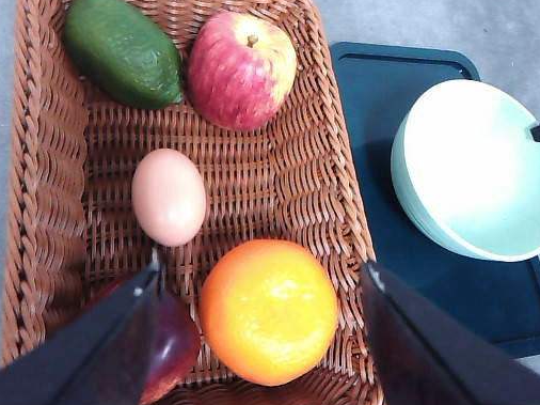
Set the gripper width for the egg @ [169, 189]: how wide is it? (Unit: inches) Roughly 1.7in
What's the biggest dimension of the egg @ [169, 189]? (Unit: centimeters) Roughly 6.0cm
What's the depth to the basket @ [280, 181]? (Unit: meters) Roughly 0.350m
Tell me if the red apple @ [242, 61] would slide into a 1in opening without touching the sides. No
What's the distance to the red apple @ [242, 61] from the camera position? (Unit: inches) Roughly 11.5in
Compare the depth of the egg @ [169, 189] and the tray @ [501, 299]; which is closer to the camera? The egg
